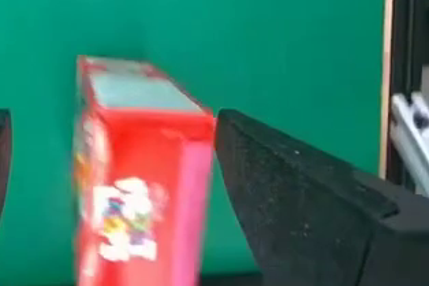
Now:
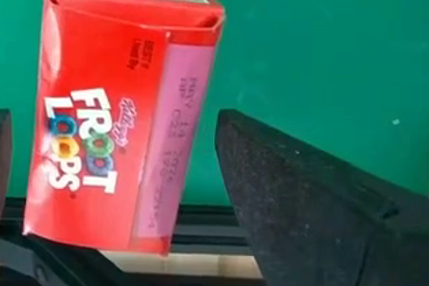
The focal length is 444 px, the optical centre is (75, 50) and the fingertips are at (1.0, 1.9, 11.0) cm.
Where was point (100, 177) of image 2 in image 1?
[141, 246]
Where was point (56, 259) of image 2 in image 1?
out of view
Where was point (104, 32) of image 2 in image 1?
[139, 137]
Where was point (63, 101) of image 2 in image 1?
[110, 190]
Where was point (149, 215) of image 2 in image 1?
[180, 272]
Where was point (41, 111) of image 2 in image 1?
[91, 198]
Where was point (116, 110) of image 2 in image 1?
[150, 194]
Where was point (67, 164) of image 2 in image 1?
[115, 239]
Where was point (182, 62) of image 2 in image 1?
[193, 155]
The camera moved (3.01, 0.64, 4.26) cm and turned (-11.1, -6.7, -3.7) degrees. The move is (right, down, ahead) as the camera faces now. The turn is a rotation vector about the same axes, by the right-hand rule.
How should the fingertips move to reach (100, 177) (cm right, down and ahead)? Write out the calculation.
In image 1: (141, 246)
Lens distortion: small
Without the rotation = (141, 246) rotated by (11.1, 6.7, 3.7) degrees = (180, 159)
Disparity in x = 180 - 100 = 80 px
Pixels from centre = 180 - 75 = 105 px
Depth = (focal length * move right - pixels from centre * move ahead) / disparity = (444 * 3.01 - 105 * 4.26) / 80 = (1336.44 - 447.3) / 80 = 889.14 / 80 = 11.1 cm
Right of the camera = (x - centre x) * depth / focal length = (100 - 75) * 11.1 / 444 = 0.6 cm
Down from the camera = (y - centre y) * depth / focal length = (177 - 50) * 11.1 / 444 = 3.2 cm
Offset = (right, down, depth) - fingertips = (0.6, 3.2, 11.1) - (1.0, 1.9, 11.0) = (-0.4, 1.3, 0.1) cm
If I closed now, would that point be between the fingertips? maybe
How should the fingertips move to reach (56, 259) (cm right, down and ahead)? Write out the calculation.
In image 1: out of view, so can't triangulate
Estimated depth ~ 21.5 cm
Right of the camera = (x - centre x) * depth / focal length = (56 - 75) * 21.5 / 444 = -0.9 cm
Down from the camera = (y - centre y) * depth / focal length = (259 - 50) * 21.5 / 444 = 10.1 cm
Offset = (right, down, depth) - fingertips = (-0.9, 10.1, 21.5) - (1.0, 1.9, 11.0) = (-1.9, 8.2, 10.5) cm
If I closed now, would that point be between the fingertips? no
